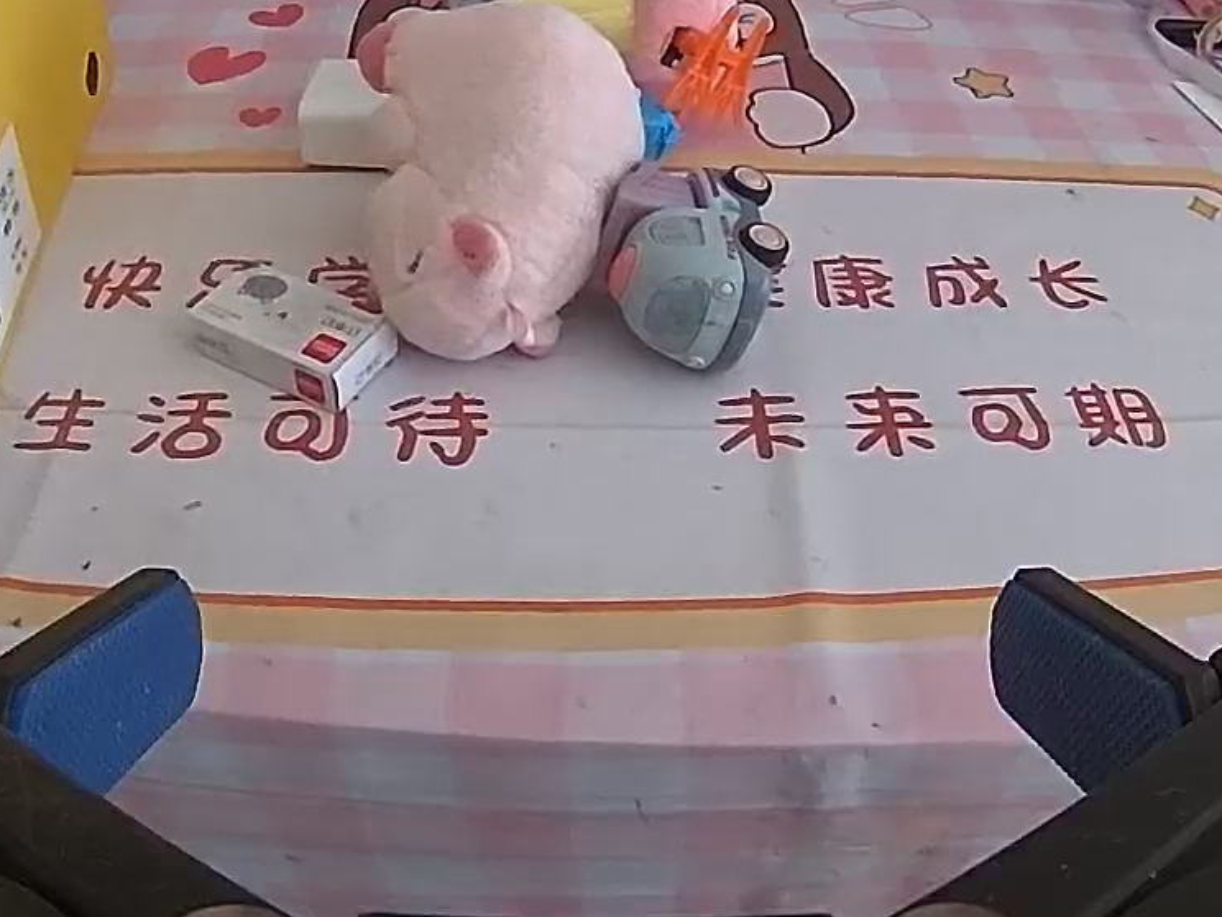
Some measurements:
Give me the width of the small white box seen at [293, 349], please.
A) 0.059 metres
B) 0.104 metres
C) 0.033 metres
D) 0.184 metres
C
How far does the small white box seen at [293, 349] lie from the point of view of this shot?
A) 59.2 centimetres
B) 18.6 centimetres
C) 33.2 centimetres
C
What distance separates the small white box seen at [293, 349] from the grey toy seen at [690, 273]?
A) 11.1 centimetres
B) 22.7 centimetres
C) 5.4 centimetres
A
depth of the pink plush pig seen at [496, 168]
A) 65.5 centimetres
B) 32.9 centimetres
B
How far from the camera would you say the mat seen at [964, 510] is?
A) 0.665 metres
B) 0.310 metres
B
